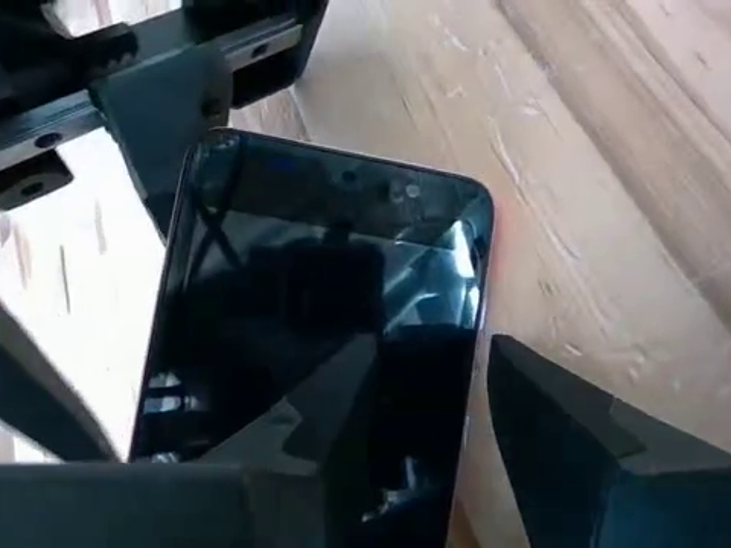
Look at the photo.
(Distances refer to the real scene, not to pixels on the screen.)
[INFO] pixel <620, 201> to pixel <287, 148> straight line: 0.078 m.
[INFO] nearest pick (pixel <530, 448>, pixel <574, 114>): Pixel <530, 448>.
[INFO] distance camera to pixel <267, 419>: 0.067 m.
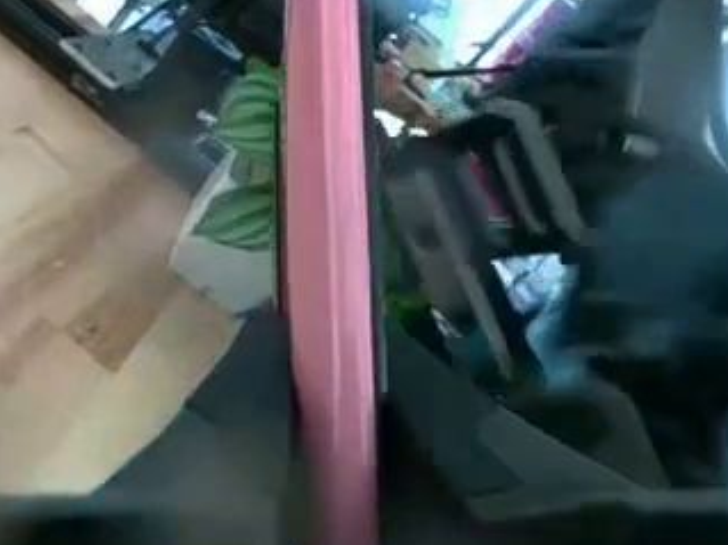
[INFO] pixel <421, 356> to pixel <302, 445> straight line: 0.019 m.
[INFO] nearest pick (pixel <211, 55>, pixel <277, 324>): Pixel <277, 324>.
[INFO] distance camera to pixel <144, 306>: 0.361 m.
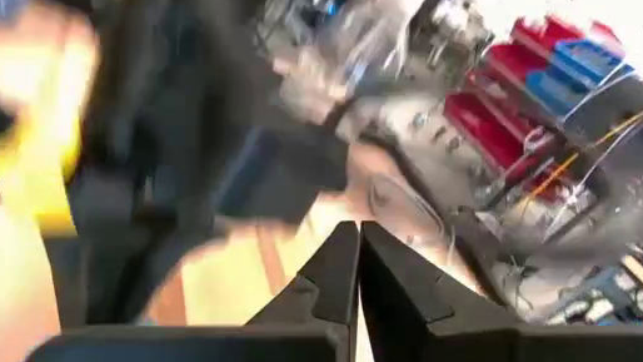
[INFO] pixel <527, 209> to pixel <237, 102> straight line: 2.380 m.
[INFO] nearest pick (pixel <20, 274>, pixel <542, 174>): Pixel <20, 274>.
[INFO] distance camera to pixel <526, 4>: 2.972 m.
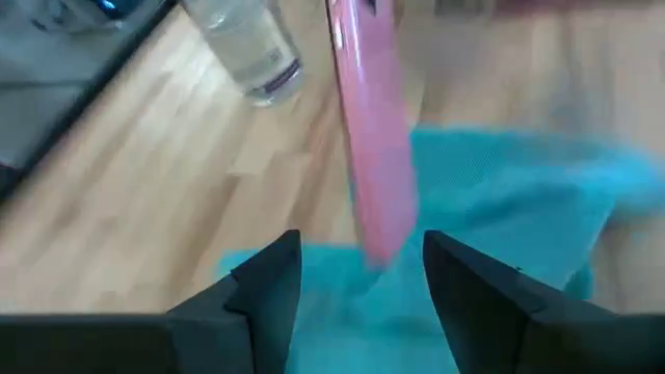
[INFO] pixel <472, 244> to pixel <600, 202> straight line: 0.082 m.
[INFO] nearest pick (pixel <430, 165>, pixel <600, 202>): Pixel <600, 202>.
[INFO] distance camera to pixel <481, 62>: 0.319 m.
